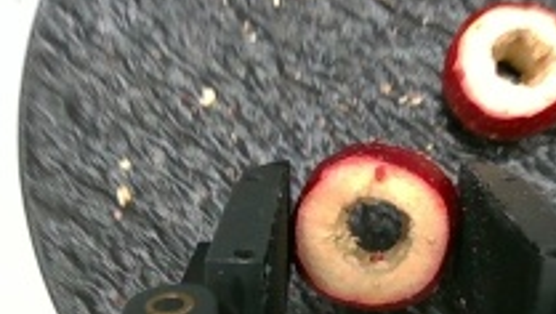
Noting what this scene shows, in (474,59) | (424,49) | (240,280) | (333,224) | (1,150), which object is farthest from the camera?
(1,150)

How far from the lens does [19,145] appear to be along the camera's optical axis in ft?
0.496

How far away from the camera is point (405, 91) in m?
0.144

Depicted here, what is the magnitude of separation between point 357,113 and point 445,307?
0.052m

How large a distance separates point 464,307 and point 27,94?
0.121 metres

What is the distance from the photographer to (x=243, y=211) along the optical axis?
0.278 feet

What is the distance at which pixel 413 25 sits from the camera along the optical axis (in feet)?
0.482

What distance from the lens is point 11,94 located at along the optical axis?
18.3 cm

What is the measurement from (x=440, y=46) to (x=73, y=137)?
0.317 feet

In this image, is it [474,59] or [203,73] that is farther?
[203,73]

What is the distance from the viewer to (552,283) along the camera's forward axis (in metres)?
0.069

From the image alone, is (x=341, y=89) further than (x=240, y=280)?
Yes

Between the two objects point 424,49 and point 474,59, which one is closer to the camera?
point 474,59

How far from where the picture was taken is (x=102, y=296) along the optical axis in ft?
0.463

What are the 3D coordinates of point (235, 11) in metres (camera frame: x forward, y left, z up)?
(0.157, 0.011, 0.039)

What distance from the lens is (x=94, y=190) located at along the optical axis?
0.489 ft

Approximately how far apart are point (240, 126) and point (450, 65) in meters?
0.056

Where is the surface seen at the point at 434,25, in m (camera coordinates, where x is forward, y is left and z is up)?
(0.145, -0.040, 0.034)

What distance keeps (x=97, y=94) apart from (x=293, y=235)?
7.9 centimetres

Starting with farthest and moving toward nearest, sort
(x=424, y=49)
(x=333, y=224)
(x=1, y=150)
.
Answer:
(x=1, y=150)
(x=424, y=49)
(x=333, y=224)

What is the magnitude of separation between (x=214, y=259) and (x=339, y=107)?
8.1cm

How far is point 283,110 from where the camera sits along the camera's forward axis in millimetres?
150

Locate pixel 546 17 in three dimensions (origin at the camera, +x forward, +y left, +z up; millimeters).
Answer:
(119, -58, 30)
